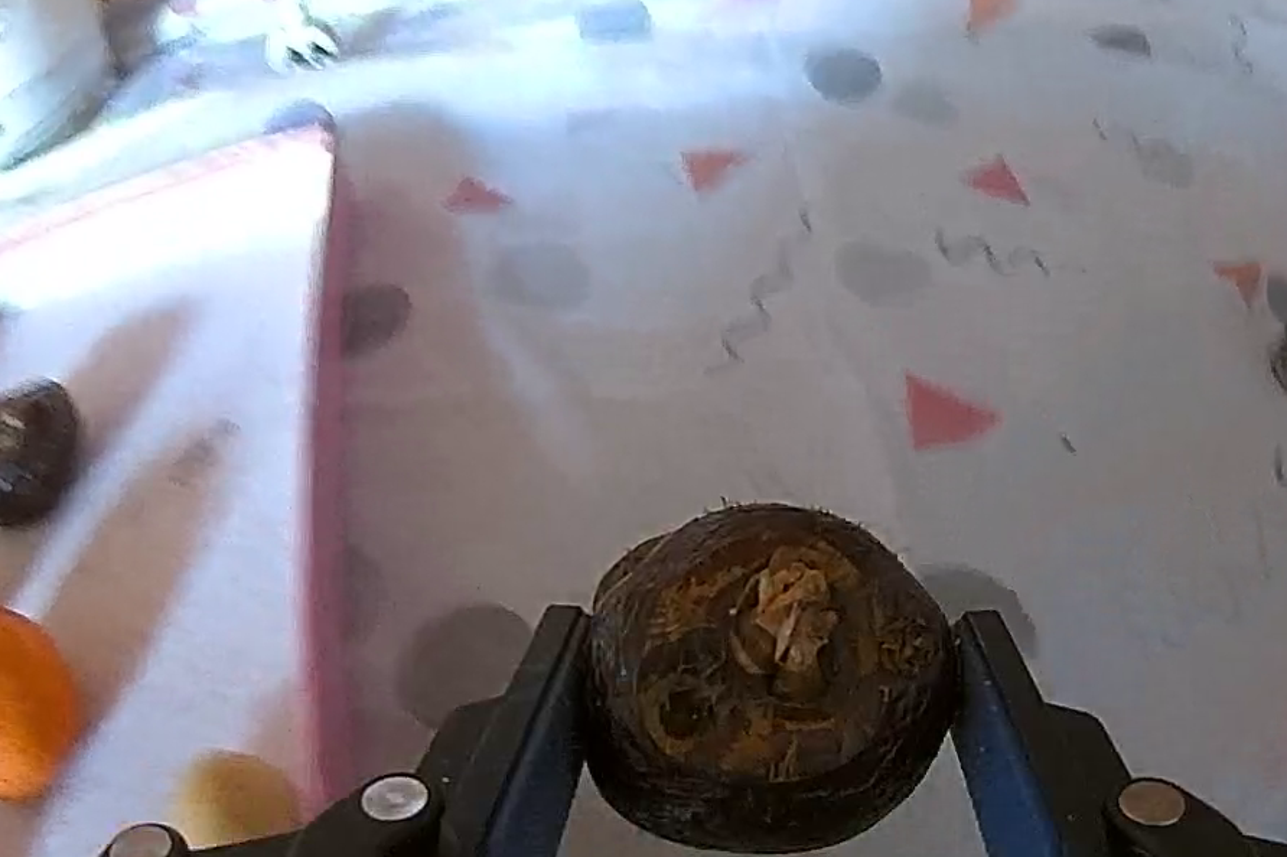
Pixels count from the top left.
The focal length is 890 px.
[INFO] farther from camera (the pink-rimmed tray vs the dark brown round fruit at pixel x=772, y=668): The pink-rimmed tray
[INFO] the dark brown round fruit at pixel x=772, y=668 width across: 2 inches
